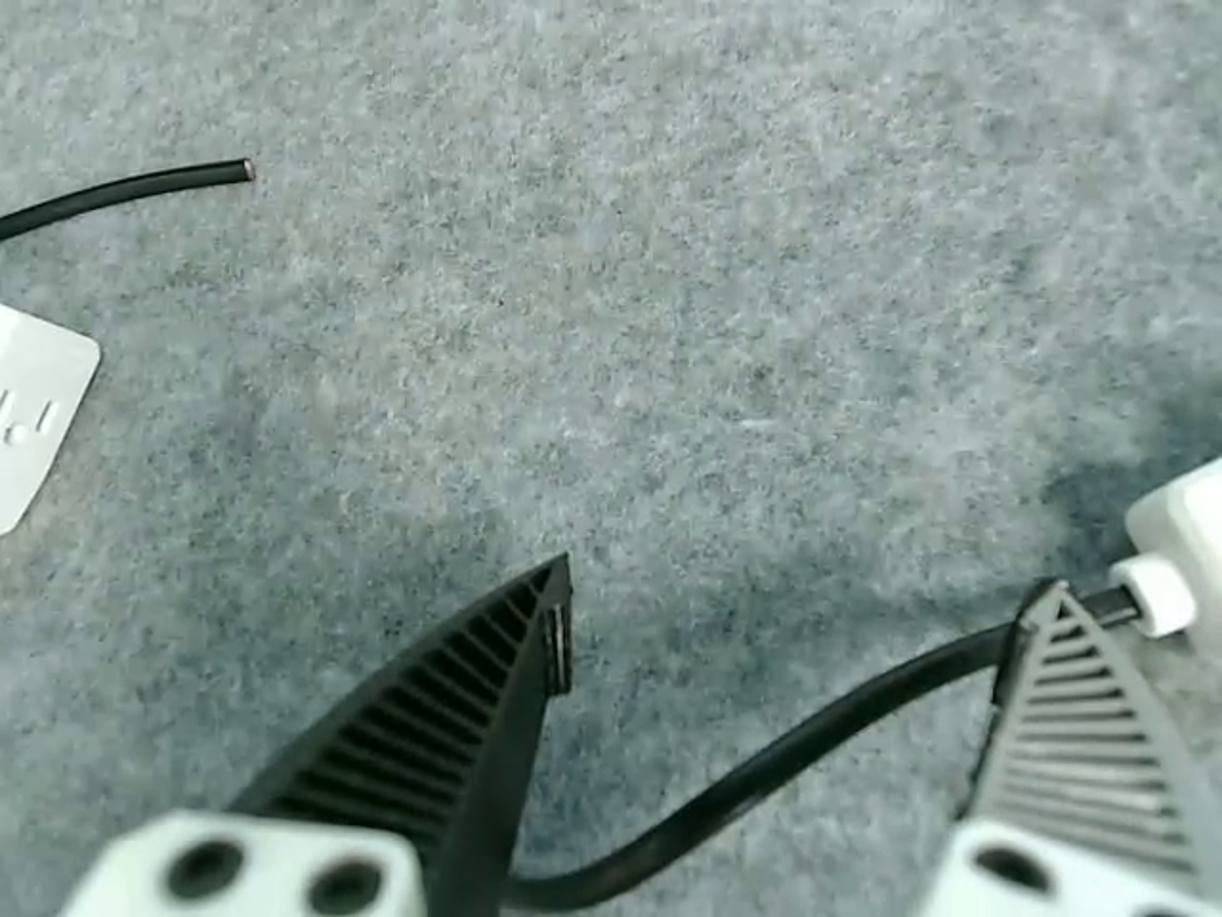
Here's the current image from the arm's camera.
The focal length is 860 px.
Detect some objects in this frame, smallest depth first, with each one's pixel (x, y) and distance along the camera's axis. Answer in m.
- black cable: [734, 795], 0.135 m
- white outlet cover: [46, 369], 0.185 m
- black cable: [42, 214], 0.217 m

